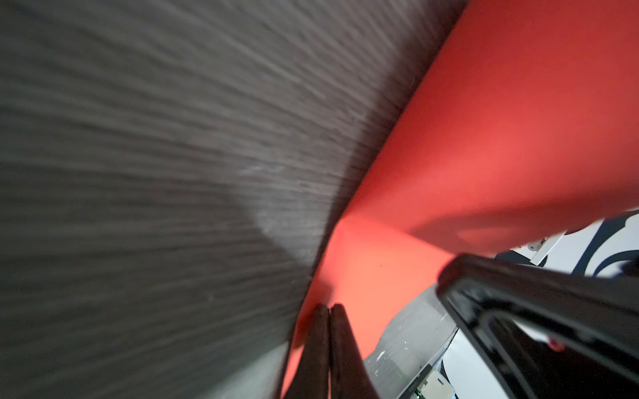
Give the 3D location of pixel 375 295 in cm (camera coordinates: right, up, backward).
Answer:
(2.7, -5.4, -12.3)

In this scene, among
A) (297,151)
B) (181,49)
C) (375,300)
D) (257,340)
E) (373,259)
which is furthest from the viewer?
(375,300)

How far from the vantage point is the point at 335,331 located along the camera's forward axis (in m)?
0.075

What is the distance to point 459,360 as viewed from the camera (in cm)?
64.2

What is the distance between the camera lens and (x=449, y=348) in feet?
2.177

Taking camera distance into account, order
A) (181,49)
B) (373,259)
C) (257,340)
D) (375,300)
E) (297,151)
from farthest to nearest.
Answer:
1. (375,300)
2. (373,259)
3. (257,340)
4. (297,151)
5. (181,49)

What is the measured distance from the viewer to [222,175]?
4.7cm

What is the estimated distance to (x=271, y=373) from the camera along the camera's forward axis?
9.1 cm

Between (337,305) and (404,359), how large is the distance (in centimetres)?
26.6

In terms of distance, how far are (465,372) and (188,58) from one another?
0.876 meters

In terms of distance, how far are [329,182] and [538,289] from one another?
65 mm

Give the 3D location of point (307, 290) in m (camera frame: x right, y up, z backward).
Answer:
(-0.007, -0.035, -0.084)

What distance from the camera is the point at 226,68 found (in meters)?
0.040

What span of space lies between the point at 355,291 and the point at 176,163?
92 mm

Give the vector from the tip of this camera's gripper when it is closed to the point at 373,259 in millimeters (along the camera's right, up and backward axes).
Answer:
(22, 23, -6)

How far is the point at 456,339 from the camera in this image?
656 millimetres

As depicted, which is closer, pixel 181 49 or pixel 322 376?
pixel 181 49

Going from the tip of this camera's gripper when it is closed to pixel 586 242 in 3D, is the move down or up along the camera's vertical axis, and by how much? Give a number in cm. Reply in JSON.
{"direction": "down", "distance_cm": 5.7}

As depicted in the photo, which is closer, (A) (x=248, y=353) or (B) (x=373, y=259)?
(A) (x=248, y=353)

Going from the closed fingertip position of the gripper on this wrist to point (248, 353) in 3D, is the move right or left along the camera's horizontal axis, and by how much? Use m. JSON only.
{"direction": "left", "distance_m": 0.026}

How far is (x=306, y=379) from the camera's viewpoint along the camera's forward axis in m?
0.059

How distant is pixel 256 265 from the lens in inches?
2.47

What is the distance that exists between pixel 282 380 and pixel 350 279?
52 millimetres

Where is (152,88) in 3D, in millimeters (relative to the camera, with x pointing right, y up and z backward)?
(-27, 15, -35)

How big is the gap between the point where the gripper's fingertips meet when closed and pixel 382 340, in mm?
115

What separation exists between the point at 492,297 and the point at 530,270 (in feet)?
0.044
